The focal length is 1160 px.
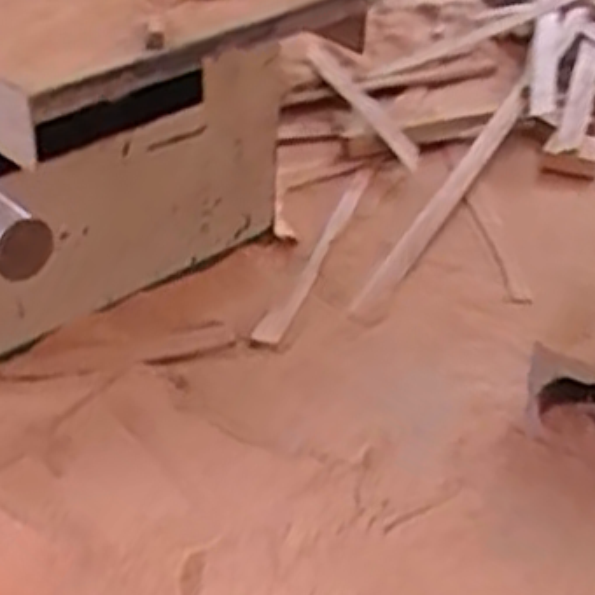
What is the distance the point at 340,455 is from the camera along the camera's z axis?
5.746 ft

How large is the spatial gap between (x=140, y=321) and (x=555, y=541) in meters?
0.859

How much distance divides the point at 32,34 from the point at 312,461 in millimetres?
831

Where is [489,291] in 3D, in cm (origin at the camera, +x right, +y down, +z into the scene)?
(39.5, -1.3, 241.7)

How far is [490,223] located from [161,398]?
102.5 centimetres

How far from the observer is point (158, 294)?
218.2 centimetres

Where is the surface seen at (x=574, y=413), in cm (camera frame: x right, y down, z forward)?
(43.7, 18.4, 185.5)

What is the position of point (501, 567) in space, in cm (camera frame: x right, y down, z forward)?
(29.9, 39.7, 172.3)

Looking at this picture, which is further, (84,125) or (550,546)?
(84,125)

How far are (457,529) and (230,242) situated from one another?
2.575 feet

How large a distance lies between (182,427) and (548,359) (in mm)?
605

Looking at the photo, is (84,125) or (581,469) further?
(84,125)

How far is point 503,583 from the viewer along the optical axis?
5.568ft

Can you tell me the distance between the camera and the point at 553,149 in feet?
9.463

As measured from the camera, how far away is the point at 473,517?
1790 millimetres

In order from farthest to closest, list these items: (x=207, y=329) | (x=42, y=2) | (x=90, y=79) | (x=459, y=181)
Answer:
(x=459, y=181)
(x=207, y=329)
(x=42, y=2)
(x=90, y=79)

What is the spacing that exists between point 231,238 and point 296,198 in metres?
0.475

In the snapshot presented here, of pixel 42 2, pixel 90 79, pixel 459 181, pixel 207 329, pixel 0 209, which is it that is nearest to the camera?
pixel 0 209

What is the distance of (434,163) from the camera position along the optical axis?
9.171ft

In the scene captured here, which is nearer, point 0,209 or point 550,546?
point 0,209

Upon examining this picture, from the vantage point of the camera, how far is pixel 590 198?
2840 mm

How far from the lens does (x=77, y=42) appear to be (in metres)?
1.130

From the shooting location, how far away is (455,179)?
2691 millimetres
